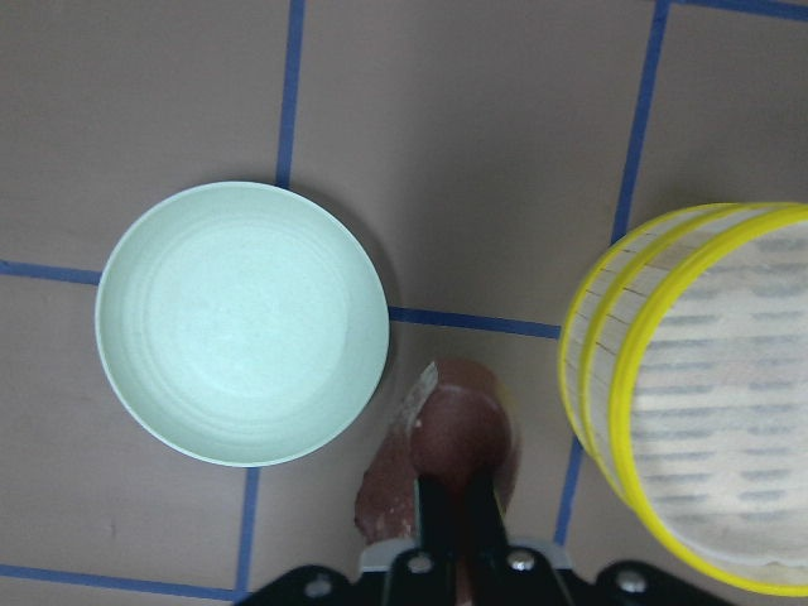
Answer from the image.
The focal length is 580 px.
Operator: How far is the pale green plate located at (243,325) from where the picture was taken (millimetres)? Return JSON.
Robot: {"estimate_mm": 425}
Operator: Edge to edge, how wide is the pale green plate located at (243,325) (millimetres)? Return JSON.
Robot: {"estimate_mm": 200}
